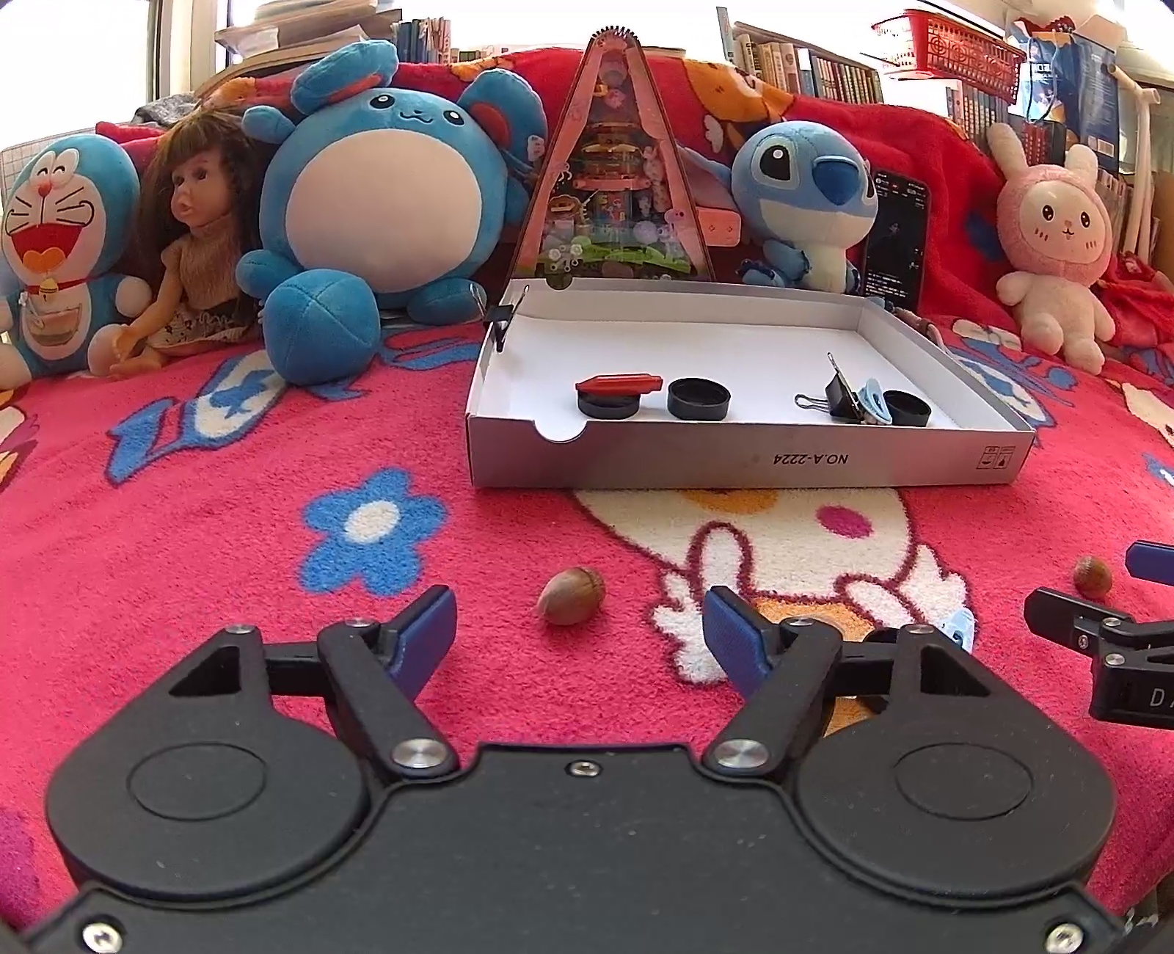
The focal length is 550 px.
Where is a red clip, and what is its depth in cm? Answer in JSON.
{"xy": [617, 385], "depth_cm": 28.9}
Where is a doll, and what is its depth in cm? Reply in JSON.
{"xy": [202, 183], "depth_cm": 32.2}
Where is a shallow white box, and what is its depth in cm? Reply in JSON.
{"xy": [764, 343], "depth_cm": 39.4}
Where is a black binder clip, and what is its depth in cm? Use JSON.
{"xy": [850, 405], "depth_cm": 29.3}
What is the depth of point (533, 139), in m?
0.40
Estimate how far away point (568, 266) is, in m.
0.44
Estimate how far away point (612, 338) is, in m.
0.39
